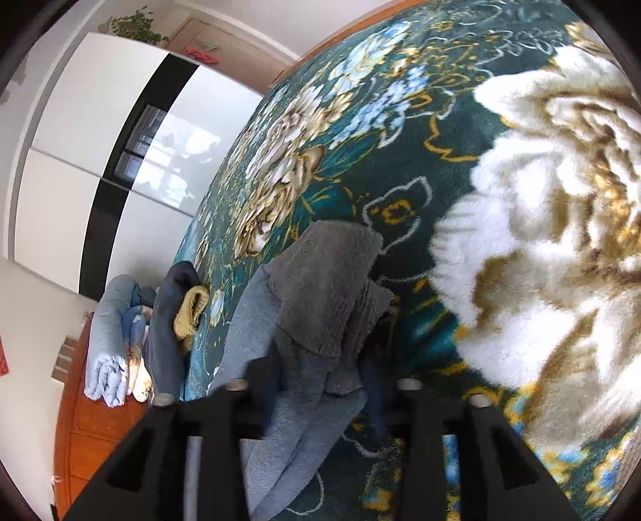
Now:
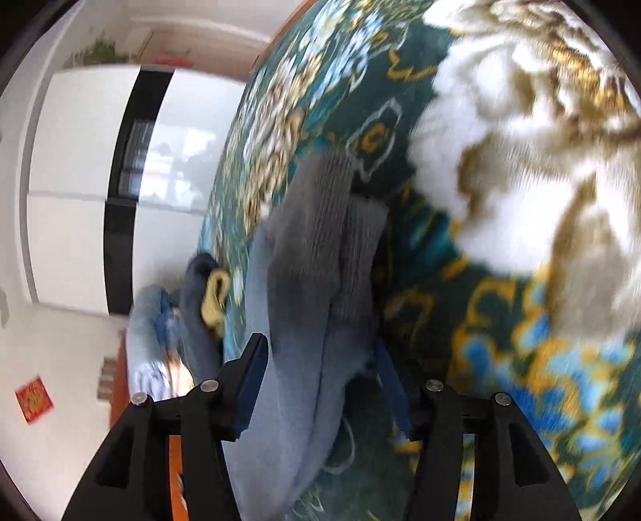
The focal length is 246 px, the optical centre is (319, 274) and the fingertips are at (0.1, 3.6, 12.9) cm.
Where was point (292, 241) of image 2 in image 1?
[301, 309]
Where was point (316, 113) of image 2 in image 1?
[336, 158]
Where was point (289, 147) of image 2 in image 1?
[299, 185]
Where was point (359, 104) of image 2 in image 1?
[387, 167]
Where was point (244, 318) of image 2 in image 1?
[222, 344]
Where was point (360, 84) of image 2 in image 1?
[391, 144]
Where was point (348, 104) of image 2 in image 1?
[374, 162]
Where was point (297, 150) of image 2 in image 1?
[308, 191]
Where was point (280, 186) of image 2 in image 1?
[281, 223]
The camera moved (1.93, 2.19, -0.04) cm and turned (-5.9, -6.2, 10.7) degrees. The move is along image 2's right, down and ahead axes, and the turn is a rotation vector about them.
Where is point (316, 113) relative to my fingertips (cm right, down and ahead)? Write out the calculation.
Match in image 1: (336, 158)
Lens distortion: large, but it has little effect on this depth
Corrected for the turn = (336, 158) rotated by (5.9, 6.2, -10.7) degrees = (339, 120)
Parallax in x = 339 - 316 = 23 px
Pixels from centre = 339 - 319 = 20 px
Depth = (focal length * move right - pixels from centre * move ahead) / parallax = (246 * 1.93 - 20 * (-0.04)) / 23 = (474.78 - (-0.8)) / 23 = 475.58 / 23 = 20.7 cm
Right of the camera: about -0.3 cm
Down from the camera: about -16.1 cm
From the fingertips = (right, down, depth) - fingertips = (-0.3, -16.1, 20.7) - (0.1, 3.6, 12.9) = (-0.4, -19.7, 7.8) cm
Would the fingertips close on that exact spot? no
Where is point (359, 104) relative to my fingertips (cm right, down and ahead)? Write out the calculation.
Match in image 1: (387, 167)
Lens distortion: too large to triangulate
Depth: about 14.5 cm
Right of the camera: about 2.9 cm
Down from the camera: about -12.3 cm
From the fingertips = (right, down, depth) - fingertips = (2.9, -12.3, 14.5) - (0.1, 3.6, 12.9) = (2.8, -15.9, 1.6) cm
Would the fingertips close on that exact spot? no
